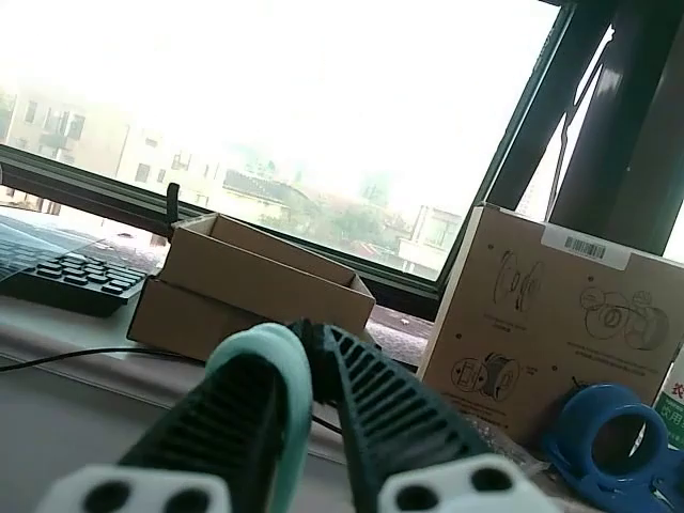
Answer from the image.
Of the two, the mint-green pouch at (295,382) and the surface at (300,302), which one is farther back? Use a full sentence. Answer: Looking at the mint-green pouch at (295,382) and the surface at (300,302), the one further back is the surface at (300,302).
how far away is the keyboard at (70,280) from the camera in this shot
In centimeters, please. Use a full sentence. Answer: The estimated depth of the keyboard at (70,280) from the camera is 39.4 cm.
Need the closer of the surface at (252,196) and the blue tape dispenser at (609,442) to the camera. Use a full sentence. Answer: Comparing the surface at (252,196) and the blue tape dispenser at (609,442), the smaller distance from the camera belongs to the blue tape dispenser at (609,442).
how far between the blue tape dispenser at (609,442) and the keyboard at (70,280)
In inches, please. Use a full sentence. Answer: The direct distance between the blue tape dispenser at (609,442) and the keyboard at (70,280) works out to 18.2 in.
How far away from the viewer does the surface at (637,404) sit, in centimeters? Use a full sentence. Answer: The surface at (637,404) has a depth from the camera of 37.9 cm.
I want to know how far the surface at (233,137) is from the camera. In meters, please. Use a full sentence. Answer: From where the picture was taken, the surface at (233,137) is about 0.689 m away.
